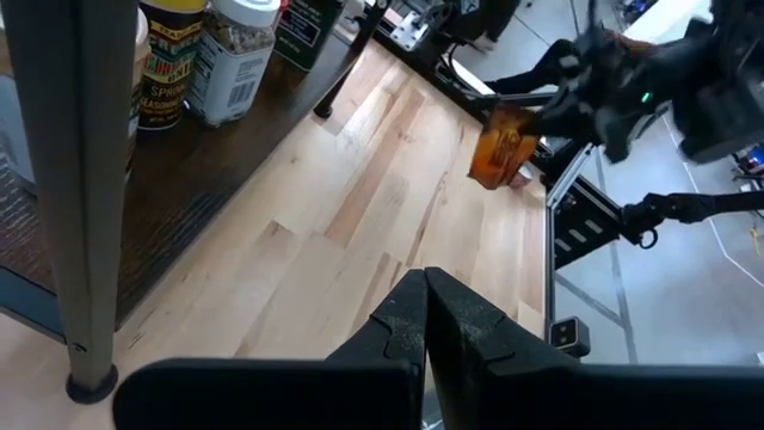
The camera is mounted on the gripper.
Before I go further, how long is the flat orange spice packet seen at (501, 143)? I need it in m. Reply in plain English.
Judging from the image, the flat orange spice packet seen at (501, 143) is about 0.108 m long.
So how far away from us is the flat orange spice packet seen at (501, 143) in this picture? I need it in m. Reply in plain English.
The distance from the camera to the flat orange spice packet seen at (501, 143) comes out to 0.475 m.
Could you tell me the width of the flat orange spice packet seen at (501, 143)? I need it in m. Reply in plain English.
The flat orange spice packet seen at (501, 143) is roughly 0.070 m across.
